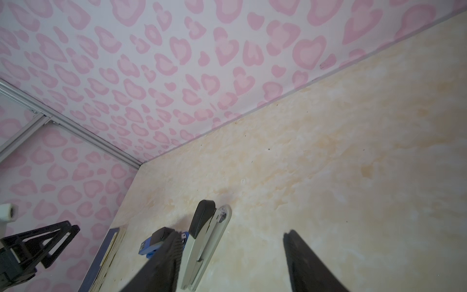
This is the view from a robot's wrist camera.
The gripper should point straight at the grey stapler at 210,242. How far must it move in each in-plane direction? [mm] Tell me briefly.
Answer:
Approximately 42 mm to the left and 224 mm down.
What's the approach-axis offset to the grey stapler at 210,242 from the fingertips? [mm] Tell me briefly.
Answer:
Approximately 152 mm.
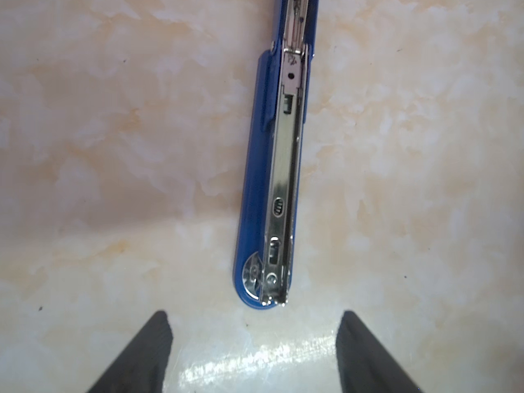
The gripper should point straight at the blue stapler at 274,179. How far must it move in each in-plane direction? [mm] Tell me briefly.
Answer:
Approximately 14 mm to the right and 13 mm up.
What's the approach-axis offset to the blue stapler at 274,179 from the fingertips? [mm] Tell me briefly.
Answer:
Approximately 75 mm.
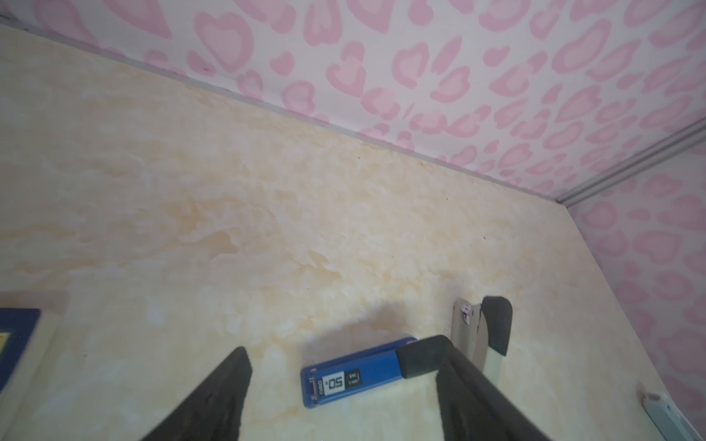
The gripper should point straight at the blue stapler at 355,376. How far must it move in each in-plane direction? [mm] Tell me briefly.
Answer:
Approximately 12 mm to the right and 129 mm down.
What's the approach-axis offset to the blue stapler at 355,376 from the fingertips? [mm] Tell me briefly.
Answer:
Approximately 78 mm.
